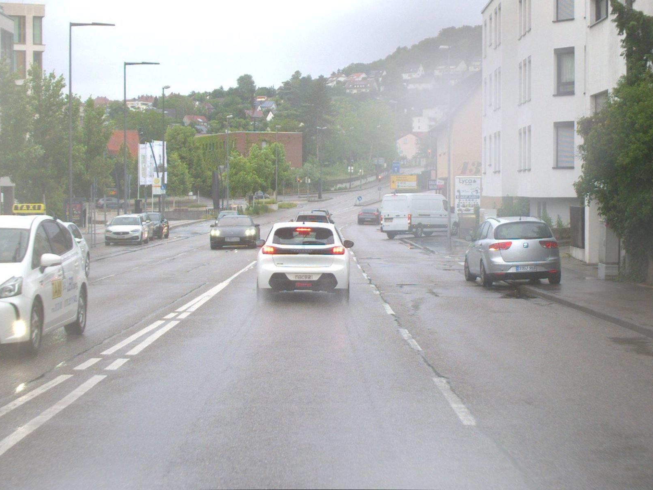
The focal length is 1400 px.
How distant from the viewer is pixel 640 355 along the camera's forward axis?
644 inches

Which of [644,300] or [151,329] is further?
[644,300]

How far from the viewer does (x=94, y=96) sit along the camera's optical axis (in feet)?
246

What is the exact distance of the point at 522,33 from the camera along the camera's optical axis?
6091cm

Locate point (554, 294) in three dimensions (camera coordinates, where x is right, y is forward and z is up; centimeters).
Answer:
(449, 2763, -97)

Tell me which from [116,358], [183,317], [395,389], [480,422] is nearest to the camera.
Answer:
[480,422]

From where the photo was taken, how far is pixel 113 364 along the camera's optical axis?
14694mm

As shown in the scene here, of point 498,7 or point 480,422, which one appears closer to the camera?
point 480,422

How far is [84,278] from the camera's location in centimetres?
1769

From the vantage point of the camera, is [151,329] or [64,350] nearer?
[64,350]

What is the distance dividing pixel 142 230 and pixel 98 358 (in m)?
52.2

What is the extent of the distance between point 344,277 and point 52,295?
9213 mm

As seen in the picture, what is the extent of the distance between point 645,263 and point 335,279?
8.68 metres

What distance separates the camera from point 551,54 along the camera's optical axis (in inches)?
2167

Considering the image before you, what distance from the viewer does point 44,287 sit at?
15.7 meters

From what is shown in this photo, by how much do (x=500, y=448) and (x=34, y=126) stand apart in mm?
54465

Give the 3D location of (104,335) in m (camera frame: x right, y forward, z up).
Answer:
(-2.88, 18.14, -1.17)

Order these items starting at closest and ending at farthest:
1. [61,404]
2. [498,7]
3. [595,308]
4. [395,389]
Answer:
1. [61,404]
2. [395,389]
3. [595,308]
4. [498,7]

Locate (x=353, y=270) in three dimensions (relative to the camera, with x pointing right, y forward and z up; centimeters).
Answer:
(47, 2442, -43)

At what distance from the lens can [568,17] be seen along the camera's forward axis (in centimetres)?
5397

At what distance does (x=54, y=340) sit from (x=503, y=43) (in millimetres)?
52630

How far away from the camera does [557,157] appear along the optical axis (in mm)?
54556

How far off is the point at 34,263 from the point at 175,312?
6450 millimetres
